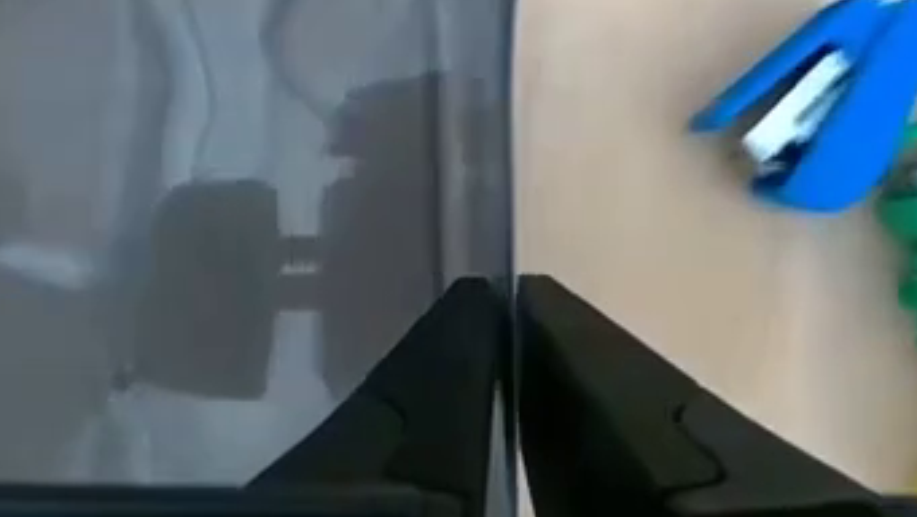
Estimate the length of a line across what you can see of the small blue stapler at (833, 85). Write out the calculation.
Physical size ≈ 2.5 cm
Edge pixels: (786, 39), (897, 149)
Size in pixels = sqrt((897 - 786)^2 + (149 - 39)^2) = 156 px
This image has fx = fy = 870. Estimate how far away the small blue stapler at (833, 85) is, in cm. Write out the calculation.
Depth = focal length * physical size / size in pixels = 870 * 2.5 / 156 = 13.9 cm
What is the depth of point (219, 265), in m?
0.157
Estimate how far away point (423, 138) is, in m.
0.157
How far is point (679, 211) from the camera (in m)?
0.157
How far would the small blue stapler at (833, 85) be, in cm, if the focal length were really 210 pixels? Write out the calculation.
Depth = focal length * physical size / size in pixels = 210 * 2.5 / 156 = 3.4 cm
